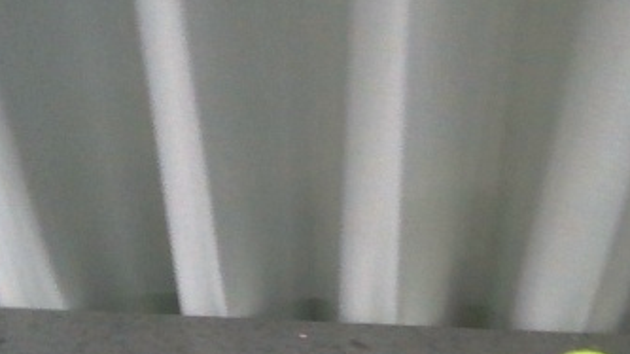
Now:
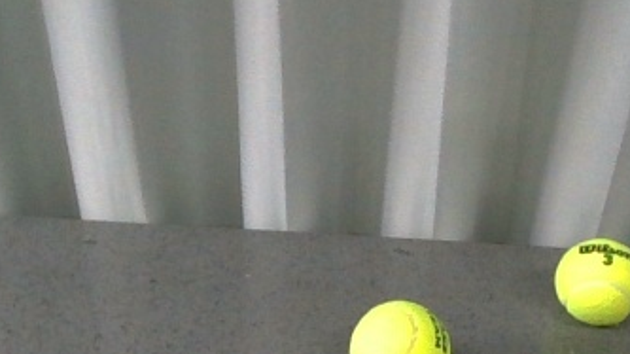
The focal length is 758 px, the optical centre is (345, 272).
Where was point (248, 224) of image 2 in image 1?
[184, 308]
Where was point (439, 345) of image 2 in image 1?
out of view
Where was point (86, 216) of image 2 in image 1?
out of view
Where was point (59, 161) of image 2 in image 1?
out of view
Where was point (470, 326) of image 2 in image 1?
out of view
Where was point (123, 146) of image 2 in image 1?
[30, 230]
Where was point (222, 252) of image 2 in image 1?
[150, 351]
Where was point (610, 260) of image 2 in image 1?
out of view
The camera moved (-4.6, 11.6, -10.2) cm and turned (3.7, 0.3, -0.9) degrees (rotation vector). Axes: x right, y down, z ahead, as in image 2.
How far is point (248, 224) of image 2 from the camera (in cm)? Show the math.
Match in image 1: (184, 308)
Lens distortion: small
Corrected for the turn = (184, 308) rotated by (-3.7, -0.3, 0.9) degrees = (178, 355)
Disparity in y = 355 - 224 = 131 px
Pixels from centre = 355 - 272 = 83 px
Depth = (focal length × move down - pixels from centre × move ahead) / disparity = (758 × 11.6 - 83 × (-10.2)) / 131 = (8792.8 - (-846.6)) / 131 = 9639.4 / 131 = 73.6 cm
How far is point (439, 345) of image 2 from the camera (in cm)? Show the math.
Match in image 1: out of view, so can't triangulate
Depth by eye ≈ 49.5 cm
